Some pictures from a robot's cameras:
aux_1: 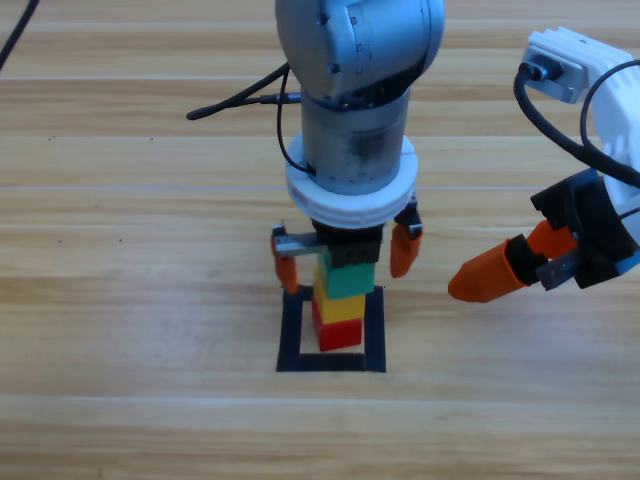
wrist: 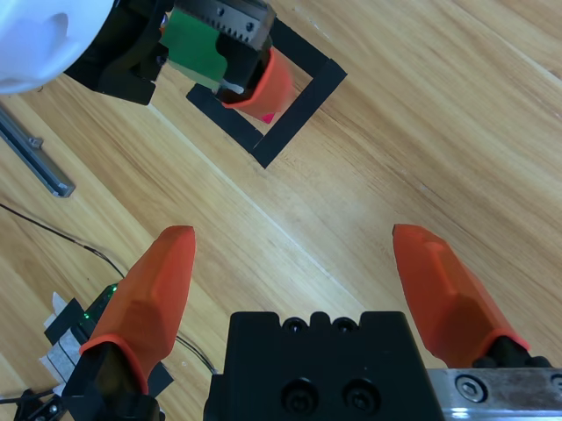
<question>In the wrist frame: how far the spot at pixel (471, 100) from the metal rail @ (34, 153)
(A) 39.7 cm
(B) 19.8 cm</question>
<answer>(A) 39.7 cm</answer>
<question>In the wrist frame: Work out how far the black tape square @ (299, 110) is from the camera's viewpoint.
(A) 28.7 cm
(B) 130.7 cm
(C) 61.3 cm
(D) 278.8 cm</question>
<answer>(A) 28.7 cm</answer>
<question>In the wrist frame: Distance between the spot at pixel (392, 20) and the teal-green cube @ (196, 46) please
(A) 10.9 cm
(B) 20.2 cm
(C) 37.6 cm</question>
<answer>(B) 20.2 cm</answer>
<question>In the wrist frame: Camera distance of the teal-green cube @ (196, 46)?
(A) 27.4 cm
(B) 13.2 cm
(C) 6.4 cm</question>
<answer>(B) 13.2 cm</answer>
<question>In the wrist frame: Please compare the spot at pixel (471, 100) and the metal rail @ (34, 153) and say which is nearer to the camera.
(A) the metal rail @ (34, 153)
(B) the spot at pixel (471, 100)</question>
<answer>(B) the spot at pixel (471, 100)</answer>
